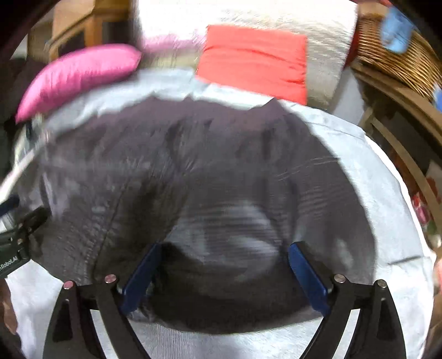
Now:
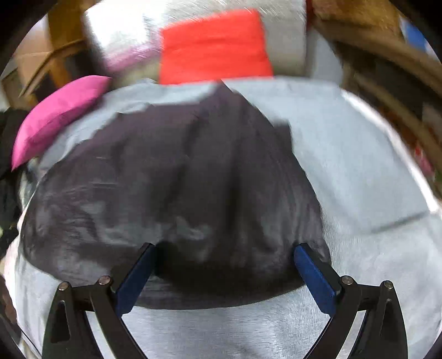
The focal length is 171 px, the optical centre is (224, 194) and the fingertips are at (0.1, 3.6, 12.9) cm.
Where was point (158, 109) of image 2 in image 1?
[205, 103]
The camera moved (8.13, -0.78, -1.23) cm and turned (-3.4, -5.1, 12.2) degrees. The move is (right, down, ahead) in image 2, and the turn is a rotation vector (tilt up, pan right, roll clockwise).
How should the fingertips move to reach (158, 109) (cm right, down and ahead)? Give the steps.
Match in image 1: (205, 103)
Lens distortion: too large to triangulate
Depth ~ 26.9 cm
Right of the camera ~ -12.1 cm
Down from the camera ~ -15.5 cm
Offset = (right, down, depth) - fingertips = (-12.1, -15.5, 26.9) - (0.1, 3.6, 12.9) = (-12.2, -19.1, 14.0) cm
Between the fingers? no
